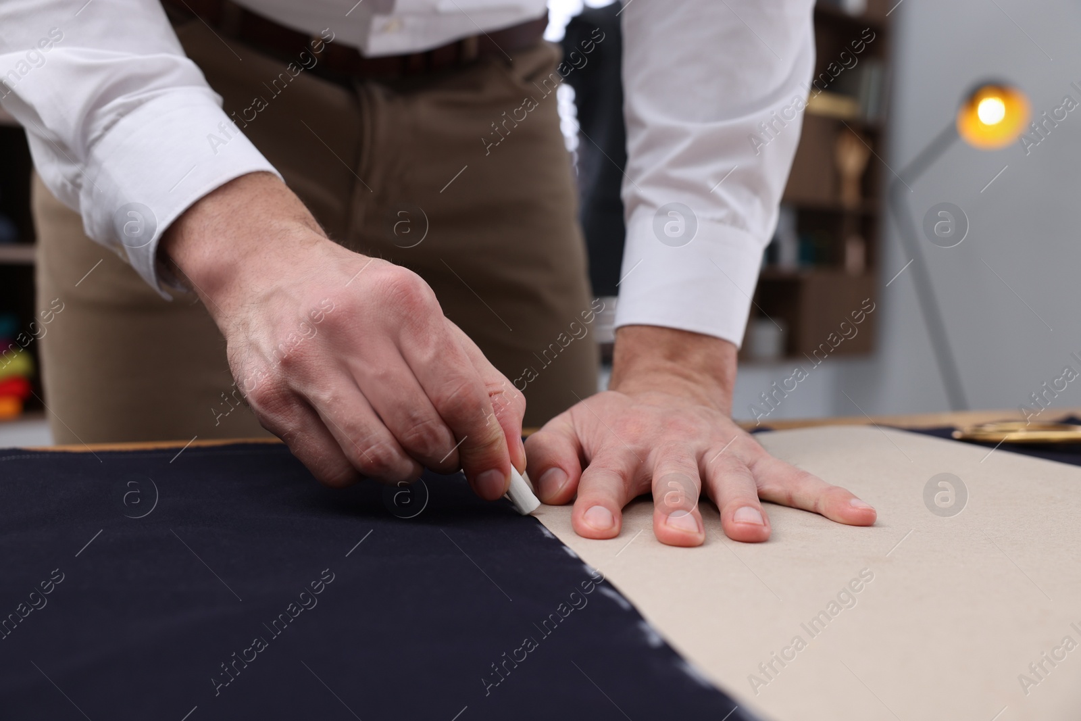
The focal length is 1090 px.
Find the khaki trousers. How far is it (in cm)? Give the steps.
Location: (367, 207)
Endpoints: (42, 337), (570, 169)
Apparent span = √((570 - 42)² + (337 - 169)²) = 554 px
Actual span ≈ 42.8 cm
Depth = focal length · actual span / apparent span = 1090 · 42.8 / 554 = 84.2 cm
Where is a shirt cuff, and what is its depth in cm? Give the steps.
Location: (160, 173)
Endpoints: (100, 242), (221, 108)
Apparent span = √((221 - 100)² + (242 - 108)²) = 181 px
Actual span ≈ 9.6 cm
Depth = focal length · actual span / apparent span = 1090 · 9.6 / 181 = 57.8 cm
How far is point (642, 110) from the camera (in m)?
0.84
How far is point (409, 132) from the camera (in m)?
0.84
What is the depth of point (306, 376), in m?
0.51
